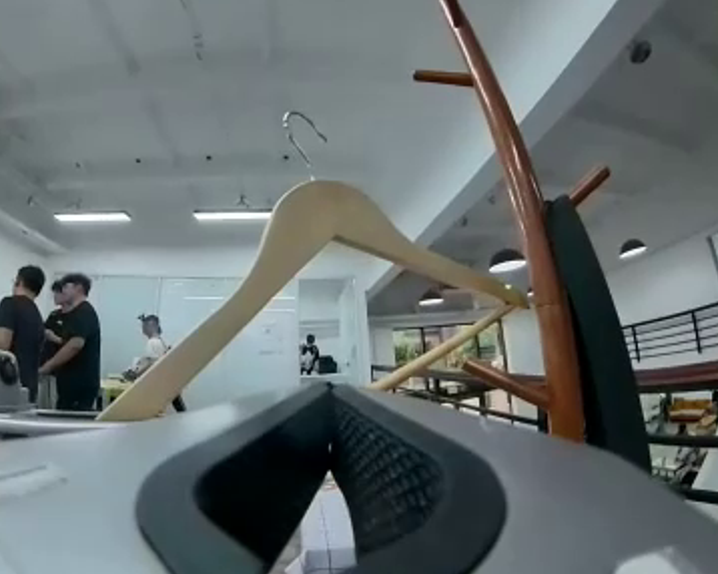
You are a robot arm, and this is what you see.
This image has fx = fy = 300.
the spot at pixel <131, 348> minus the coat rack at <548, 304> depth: 3.46 m
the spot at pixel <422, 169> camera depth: 2.43 m
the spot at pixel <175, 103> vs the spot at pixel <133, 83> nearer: the spot at pixel <133, 83>
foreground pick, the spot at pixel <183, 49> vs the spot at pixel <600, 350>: the spot at pixel <600, 350>
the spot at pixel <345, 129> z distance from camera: 3.19 m
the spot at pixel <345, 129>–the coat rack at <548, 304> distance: 3.47 m
